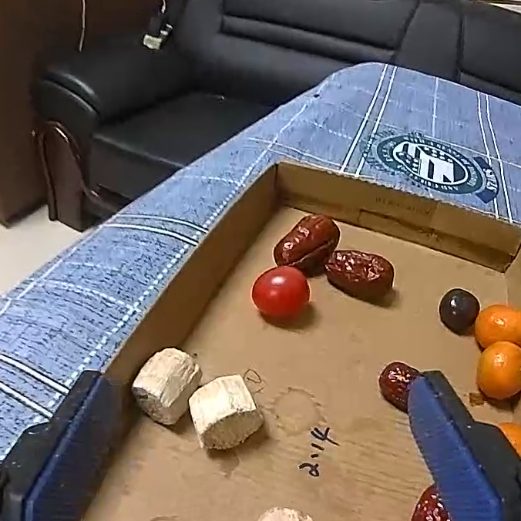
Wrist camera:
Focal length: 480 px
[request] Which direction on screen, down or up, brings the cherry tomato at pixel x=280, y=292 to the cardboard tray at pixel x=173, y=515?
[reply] down
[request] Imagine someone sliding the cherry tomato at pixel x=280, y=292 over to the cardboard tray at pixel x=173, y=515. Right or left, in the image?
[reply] left
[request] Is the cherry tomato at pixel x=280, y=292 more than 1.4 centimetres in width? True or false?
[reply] True.
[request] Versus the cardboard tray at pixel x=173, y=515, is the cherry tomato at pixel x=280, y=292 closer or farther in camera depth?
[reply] farther
